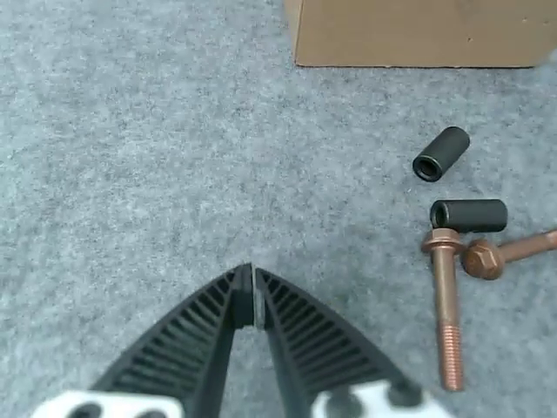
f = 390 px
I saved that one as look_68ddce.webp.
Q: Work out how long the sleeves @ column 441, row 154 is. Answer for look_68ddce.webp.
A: My estimate is 38 mm.
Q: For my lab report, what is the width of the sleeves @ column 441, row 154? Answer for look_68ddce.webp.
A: Best guess: 18 mm.
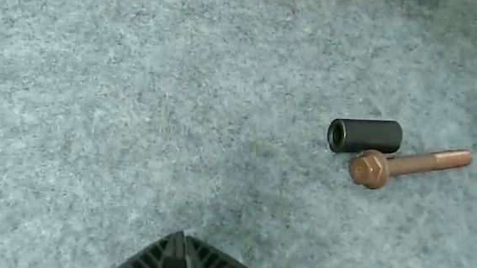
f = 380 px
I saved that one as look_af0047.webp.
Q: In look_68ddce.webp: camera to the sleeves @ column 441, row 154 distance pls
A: Looks like 222 mm.
